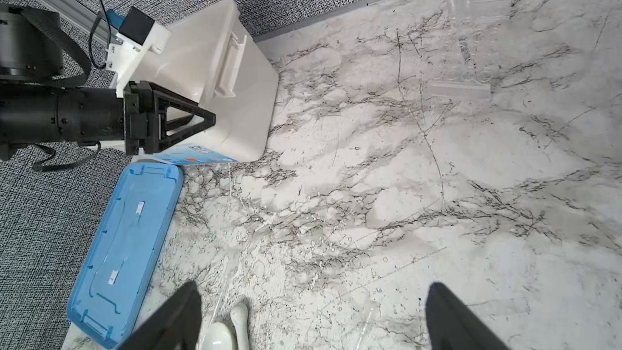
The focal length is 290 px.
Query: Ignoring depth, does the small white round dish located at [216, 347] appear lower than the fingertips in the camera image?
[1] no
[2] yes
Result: 2
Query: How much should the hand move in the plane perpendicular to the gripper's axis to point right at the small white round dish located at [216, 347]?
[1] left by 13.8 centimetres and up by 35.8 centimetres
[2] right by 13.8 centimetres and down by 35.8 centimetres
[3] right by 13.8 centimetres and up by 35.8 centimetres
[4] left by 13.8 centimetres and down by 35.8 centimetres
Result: 4
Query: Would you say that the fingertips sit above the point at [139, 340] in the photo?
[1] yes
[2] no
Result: 1
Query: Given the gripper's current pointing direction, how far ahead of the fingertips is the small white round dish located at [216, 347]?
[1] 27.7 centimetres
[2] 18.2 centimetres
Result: 2
